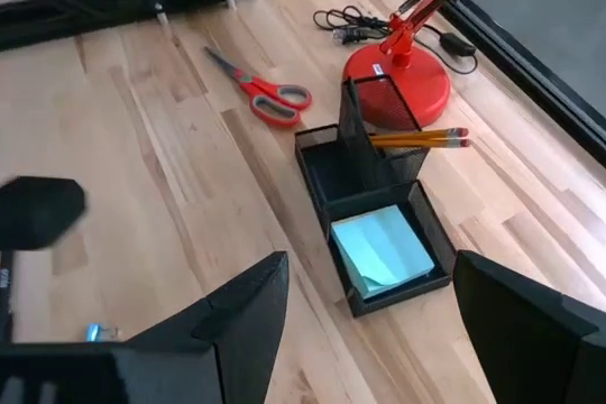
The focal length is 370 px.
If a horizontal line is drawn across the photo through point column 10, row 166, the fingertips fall below it.
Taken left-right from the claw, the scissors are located 98 millimeters to the left.
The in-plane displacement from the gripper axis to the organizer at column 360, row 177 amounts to 10 millimeters to the right and 56 millimeters down.
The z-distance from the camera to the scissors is 469 millimeters.
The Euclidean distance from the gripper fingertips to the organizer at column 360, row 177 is 280 millimeters.
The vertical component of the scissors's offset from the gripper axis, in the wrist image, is 6 millimeters up.
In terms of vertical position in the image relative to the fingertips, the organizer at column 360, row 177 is further up.
